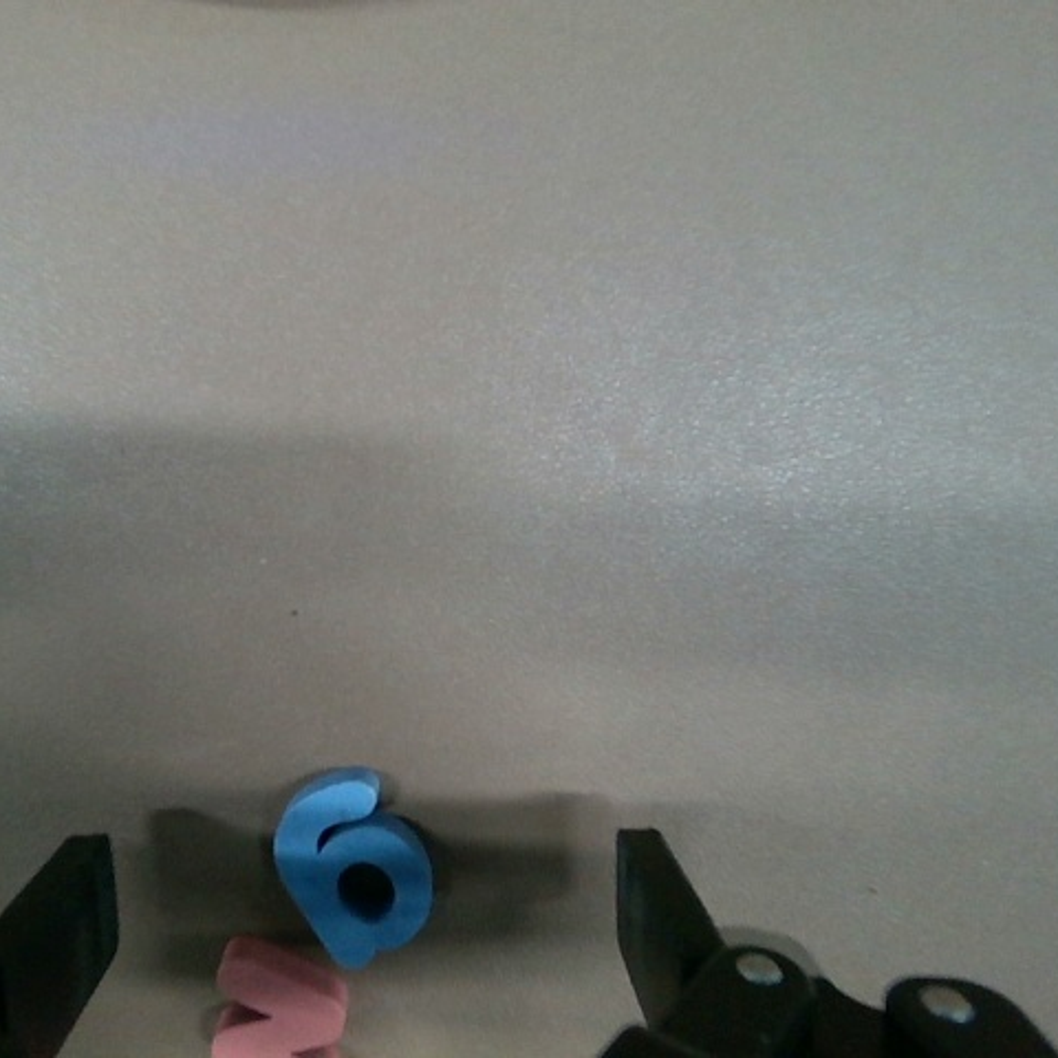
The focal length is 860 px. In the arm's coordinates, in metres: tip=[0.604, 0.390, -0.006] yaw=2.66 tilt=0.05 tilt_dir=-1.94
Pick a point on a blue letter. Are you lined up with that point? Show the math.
Blue letter: at (353, 867)
Where the gripper would land: (367, 843)
Offset right in the image ≈ -0.003 m
Offset up in the image ≈ -0.001 m
Image right, in the arm's axes = (cos(yaw), sin(yaw)) = (cos(2.66), sin(2.66)) = (-0.886, 0.463)
Image up, in the arm's axes = (-sin(yaw), cos(yaw)) = (-0.463, -0.886)
Move = offset right × image right + offset up × image up = -0.003 × (-0.886, 0.463) + (-0.001) × (-0.463, -0.886) = (0.003, -0.001) m
Target = tip + move = (0.604, 0.390) + (0.003, -0.001) = (0.607, 0.389) m
Distance to move = √(0.003² + (-0.001)²) = 0.003 m
Lined up (within 0.02 m)? 0.003 < 0.02, so yes
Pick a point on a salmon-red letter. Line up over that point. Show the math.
Salmon-red letter: at (276, 1003)
Where the gripper would land: (367, 843)
Offset right in the image ≈ -0.016 m
Offset up in the image ≈ -0.025 m
Image right, in the arm's axes = (cos(yaw), sin(yaw)) = (cos(2.66), sin(2.66)) = (-0.886, 0.463)
Image up, in the arm's axes = (-sin(yaw), cos(yaw)) = (-0.463, -0.886)
Move = offset right × image right + offset up × image up = -0.016 × (-0.886, 0.463) + (-0.025) × (-0.463, -0.886) = (0.026, 0.015) m
Target = tip + move = (0.604, 0.390) + (0.026, 0.015) = (0.630, 0.405) m
Distance to move = √(0.026² + 0.015²) = 0.030 m
Lined up already (within 0.02 m)? 0.030 ≥ 0.02, so no
